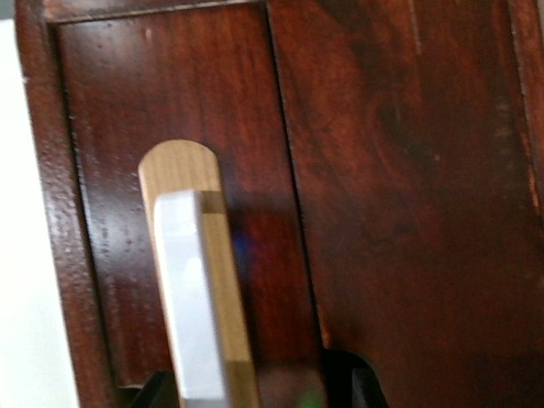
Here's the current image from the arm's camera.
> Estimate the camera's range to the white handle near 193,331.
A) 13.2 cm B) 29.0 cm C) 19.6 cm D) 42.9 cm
A)
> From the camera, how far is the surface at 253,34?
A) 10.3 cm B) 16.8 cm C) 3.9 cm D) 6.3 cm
B)
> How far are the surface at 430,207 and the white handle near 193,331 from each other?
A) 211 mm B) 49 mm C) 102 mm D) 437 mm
C)
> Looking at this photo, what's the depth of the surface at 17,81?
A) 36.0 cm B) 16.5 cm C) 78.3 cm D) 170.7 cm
B)
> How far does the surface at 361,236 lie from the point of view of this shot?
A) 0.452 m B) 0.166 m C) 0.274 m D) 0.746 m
B)
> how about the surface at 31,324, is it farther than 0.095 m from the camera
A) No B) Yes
B)
